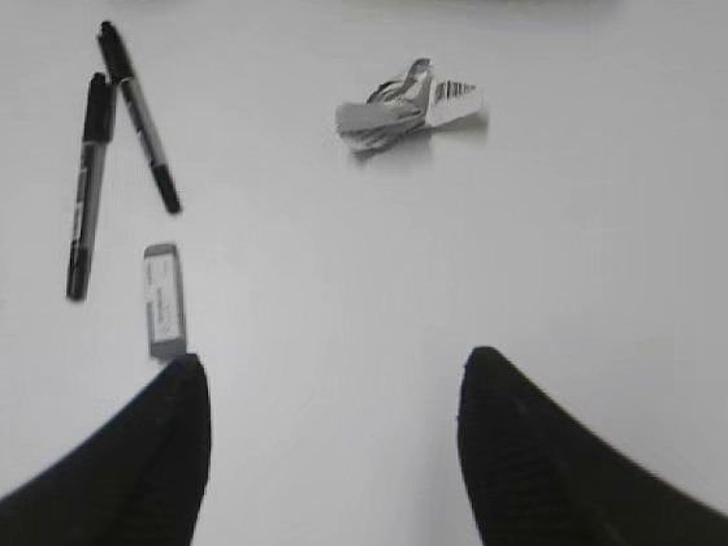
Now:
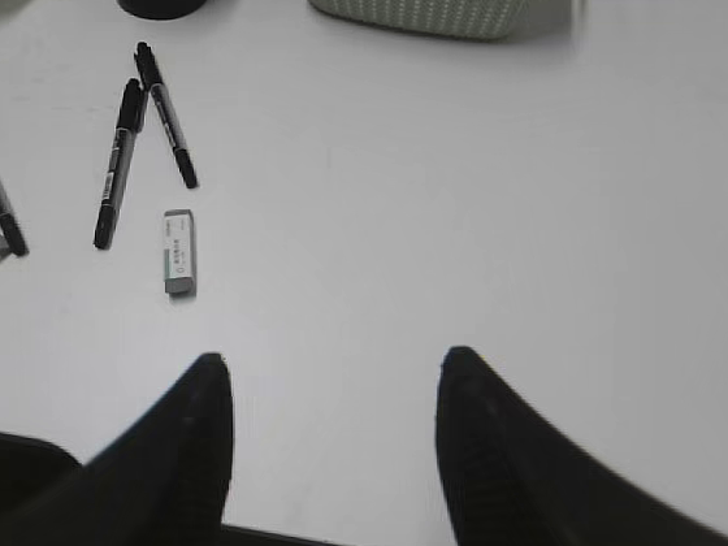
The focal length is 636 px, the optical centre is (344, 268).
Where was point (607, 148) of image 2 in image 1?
[669, 134]
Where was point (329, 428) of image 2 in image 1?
[345, 513]
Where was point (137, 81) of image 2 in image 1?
[102, 75]
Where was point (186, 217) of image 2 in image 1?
[169, 258]
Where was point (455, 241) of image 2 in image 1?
[485, 268]
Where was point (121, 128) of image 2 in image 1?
[88, 141]
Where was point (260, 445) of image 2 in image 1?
[268, 536]
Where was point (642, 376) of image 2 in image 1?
[705, 435]
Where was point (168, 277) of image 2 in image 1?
[152, 339]
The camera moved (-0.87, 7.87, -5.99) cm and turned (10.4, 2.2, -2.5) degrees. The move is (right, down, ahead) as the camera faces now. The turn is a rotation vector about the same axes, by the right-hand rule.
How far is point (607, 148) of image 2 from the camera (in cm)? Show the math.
In image 1: (669, 134)
Lens distortion: small
Corrected for the turn = (669, 134) rotated by (-10.4, -2.2, 2.5) degrees = (636, 266)
Parallax in y = 266 - 148 = 118 px
Pixels from centre = 266 - 268 = -2 px
Depth = (focal length × move down - pixels from centre × move ahead) / parallax = (636 × 7.87 - (-2) × (-5.99)) / 118 = (5005.32 - 11.98) / 118 = 4993.34 / 118 = 42.3 cm
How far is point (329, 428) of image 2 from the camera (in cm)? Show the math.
In image 1: (345, 513)
Lens distortion: small
Corrected for the turn = (345, 513) rotated by (-10.4, -2.2, 2.5) degrees = (305, 657)
Parallax in y = 657 - 428 = 229 px
Pixels from centre = 657 - 268 = 389 px
Depth = (focal length × move down - pixels from centre × move ahead) / parallax = (636 × 7.87 - 389 × (-5.99)) / 229 = (5005.32 - (-2330.11)) / 229 = 7335.43 / 229 = 32.0 cm
